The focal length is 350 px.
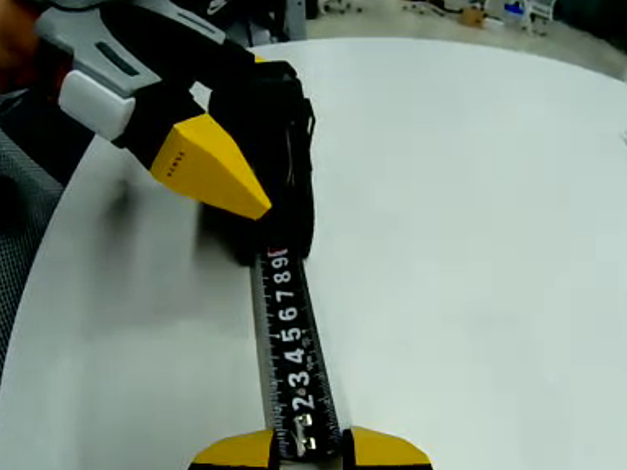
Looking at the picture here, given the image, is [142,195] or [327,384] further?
[142,195]

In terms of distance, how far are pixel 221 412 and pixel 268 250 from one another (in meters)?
0.08

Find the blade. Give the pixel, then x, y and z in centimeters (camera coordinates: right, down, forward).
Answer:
(284, 332), at (-1.2, 3.9, 13.7)

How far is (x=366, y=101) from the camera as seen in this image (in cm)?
29.8

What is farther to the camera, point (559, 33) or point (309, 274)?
point (559, 33)

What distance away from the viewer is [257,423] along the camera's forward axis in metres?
0.12

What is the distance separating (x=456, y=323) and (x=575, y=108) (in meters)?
0.40

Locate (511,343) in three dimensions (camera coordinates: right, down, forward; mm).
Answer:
(96, 51, 142)

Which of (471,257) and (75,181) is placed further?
(75,181)

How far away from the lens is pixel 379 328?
0.15 m

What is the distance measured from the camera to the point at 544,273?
0.552ft

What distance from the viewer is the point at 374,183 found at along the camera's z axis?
0.22m

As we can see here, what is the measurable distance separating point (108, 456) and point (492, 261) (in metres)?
0.22

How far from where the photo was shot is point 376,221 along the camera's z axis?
0.20 metres

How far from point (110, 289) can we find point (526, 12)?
4902mm

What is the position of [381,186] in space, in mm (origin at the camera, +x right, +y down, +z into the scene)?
(43, -31, 217)

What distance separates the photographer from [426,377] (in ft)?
0.44

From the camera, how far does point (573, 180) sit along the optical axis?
229 mm
